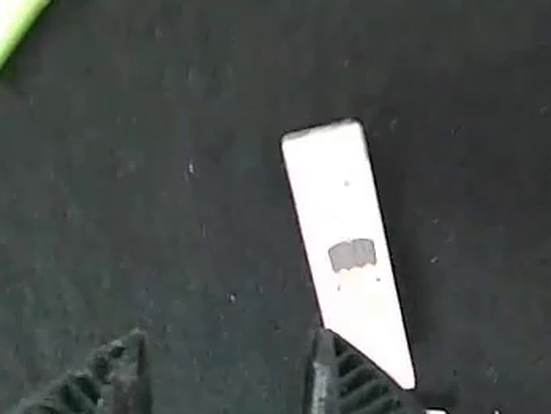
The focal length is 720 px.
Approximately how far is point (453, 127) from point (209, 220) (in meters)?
0.06

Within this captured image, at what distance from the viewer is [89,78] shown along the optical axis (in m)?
0.16

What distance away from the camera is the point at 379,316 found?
0.16 metres

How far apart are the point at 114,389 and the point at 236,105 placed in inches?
2.95

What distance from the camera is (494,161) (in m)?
0.17

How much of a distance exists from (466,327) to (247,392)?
5.5 cm

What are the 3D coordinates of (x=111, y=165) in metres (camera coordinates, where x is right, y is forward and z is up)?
(-0.038, 0.163, 0.010)

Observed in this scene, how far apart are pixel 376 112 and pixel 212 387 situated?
76 mm

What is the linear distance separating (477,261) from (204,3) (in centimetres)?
8.5

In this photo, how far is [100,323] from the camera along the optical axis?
17.0cm

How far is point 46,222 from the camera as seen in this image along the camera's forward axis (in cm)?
16.5

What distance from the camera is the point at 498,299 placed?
0.17m

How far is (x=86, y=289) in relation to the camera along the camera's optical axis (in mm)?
168

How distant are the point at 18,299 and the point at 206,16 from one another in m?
0.08

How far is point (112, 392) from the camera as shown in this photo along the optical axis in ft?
0.37

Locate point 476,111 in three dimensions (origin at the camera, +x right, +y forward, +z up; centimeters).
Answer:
(4.4, 16.6, 2.1)

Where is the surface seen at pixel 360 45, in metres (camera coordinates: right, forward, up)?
(0.018, 0.162, 0.035)

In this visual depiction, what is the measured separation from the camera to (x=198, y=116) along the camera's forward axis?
0.534 ft
